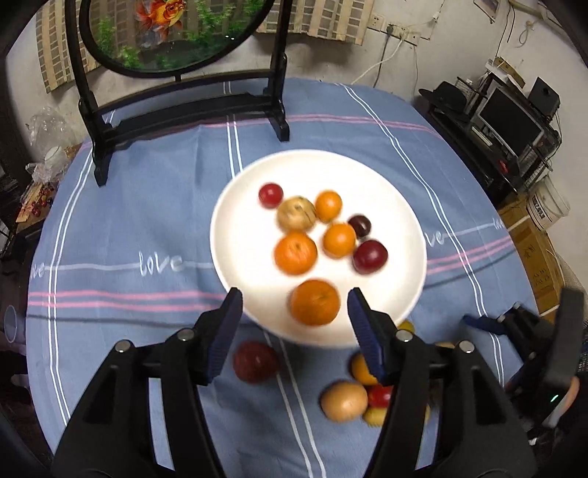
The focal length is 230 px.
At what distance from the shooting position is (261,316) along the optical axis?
191 mm

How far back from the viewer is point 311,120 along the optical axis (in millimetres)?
403

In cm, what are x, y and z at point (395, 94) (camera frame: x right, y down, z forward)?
(59.0, -80.6, 103.2)

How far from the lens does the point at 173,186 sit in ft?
0.919

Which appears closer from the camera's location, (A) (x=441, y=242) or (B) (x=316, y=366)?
(B) (x=316, y=366)

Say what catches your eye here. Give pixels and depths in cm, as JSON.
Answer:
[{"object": "orange", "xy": [315, 302], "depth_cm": 19.0}, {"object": "red apple", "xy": [255, 361], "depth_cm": 16.5}, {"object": "white plate", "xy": [239, 228], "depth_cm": 25.0}, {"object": "black wooden stand", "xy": [184, 106], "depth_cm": 31.3}]

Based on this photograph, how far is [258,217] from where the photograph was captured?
268 millimetres

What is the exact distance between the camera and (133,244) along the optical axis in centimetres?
22.8

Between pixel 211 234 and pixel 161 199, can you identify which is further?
pixel 161 199

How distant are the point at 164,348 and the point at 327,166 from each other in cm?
29.7

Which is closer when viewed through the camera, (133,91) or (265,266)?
(265,266)

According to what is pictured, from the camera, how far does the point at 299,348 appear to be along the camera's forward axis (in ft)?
0.675

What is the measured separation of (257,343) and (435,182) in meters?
0.397

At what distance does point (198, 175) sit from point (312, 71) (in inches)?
36.76

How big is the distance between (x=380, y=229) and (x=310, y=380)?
0.203 metres

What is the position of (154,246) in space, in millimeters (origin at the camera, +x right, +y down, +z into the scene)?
(-164, 15, 230)

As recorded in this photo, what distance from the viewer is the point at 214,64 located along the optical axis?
29.02 inches

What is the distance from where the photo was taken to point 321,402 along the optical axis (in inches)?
6.69
